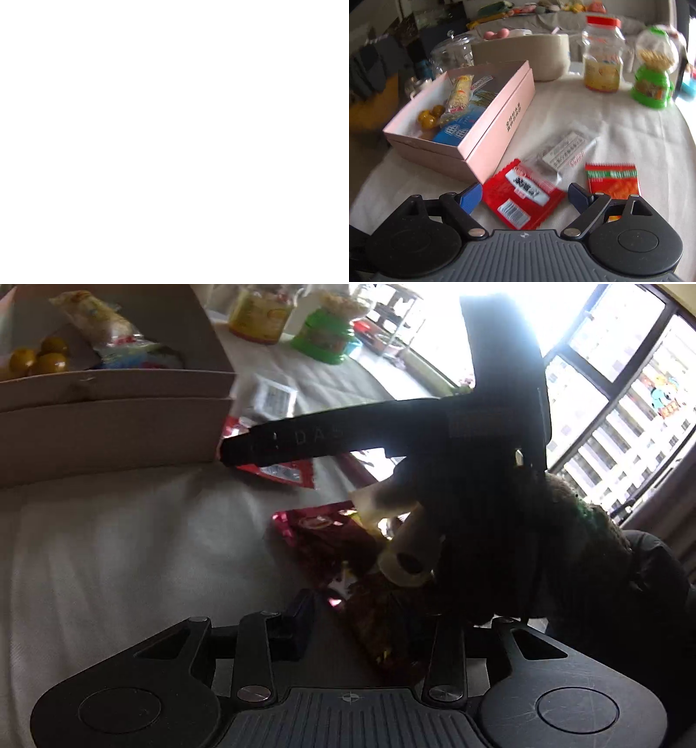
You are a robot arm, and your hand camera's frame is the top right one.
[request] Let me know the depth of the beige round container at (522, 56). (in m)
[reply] about 0.290 m
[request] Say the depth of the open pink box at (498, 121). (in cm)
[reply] about 18.1 cm
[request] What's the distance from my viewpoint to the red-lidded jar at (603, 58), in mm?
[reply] about 232 mm
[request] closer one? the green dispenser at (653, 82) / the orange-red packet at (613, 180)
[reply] the orange-red packet
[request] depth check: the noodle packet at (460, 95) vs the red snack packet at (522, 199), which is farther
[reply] the noodle packet
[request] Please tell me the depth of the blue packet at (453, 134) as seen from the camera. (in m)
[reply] about 0.197 m
